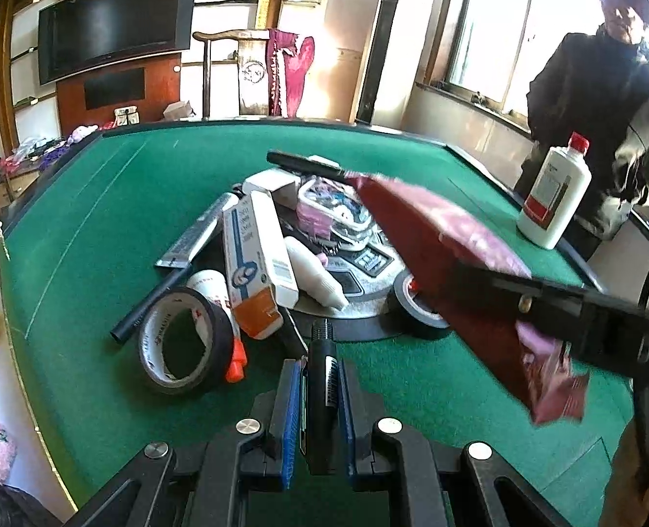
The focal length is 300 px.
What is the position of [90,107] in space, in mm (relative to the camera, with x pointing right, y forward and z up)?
(-1683, 1461, 1218)

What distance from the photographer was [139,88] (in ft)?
5.025

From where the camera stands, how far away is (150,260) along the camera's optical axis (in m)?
0.219

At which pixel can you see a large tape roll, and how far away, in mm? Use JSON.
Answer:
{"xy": [177, 348], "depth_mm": 164}

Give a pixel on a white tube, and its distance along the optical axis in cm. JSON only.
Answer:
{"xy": [313, 270], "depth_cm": 20.2}

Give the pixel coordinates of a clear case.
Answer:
(333,203)

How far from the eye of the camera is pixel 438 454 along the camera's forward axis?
0.065 meters

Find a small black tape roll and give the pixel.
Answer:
[416, 299]

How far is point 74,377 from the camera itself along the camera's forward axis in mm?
128

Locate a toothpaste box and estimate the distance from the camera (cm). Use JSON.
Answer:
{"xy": [255, 256], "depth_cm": 18.3}

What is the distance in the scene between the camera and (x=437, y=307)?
0.413 ft

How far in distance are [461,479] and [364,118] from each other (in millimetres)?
2011

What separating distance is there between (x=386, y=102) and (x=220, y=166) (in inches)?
66.50

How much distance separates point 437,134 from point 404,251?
74.51 inches

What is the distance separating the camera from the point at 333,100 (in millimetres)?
2008

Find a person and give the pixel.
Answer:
(606, 86)

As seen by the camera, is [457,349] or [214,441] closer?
[214,441]

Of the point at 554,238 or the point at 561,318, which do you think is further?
the point at 554,238

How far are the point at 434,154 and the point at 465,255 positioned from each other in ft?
1.841

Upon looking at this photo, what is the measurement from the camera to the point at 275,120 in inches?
22.16

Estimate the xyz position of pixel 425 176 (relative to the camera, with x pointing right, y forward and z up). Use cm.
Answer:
(16.7, 46.2, 14.6)

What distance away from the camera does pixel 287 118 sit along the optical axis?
590mm

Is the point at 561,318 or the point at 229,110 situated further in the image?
the point at 229,110
